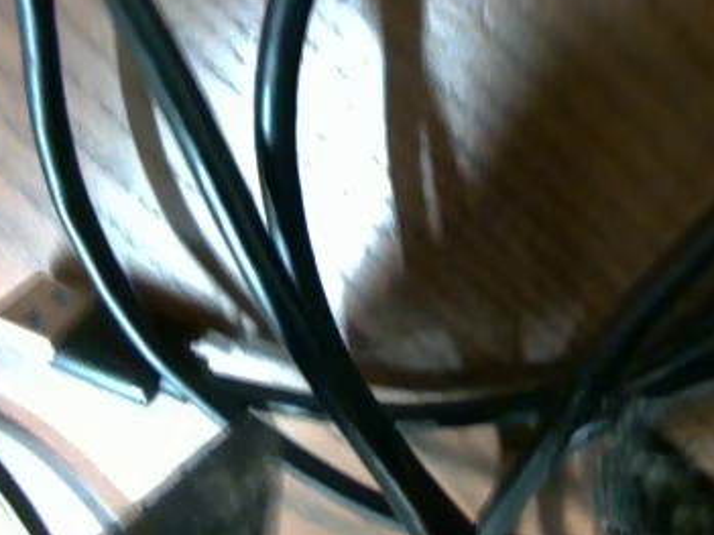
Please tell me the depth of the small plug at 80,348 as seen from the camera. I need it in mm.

Roughly 124 millimeters.

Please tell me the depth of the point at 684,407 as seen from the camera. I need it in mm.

Roughly 98 millimeters.

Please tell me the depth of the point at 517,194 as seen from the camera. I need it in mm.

Roughly 89 millimeters.

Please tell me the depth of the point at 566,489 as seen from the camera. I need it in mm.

Roughly 112 millimeters.

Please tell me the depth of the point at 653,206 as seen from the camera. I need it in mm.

Roughly 84 millimeters.

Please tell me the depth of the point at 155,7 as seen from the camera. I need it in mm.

Roughly 91 millimeters.

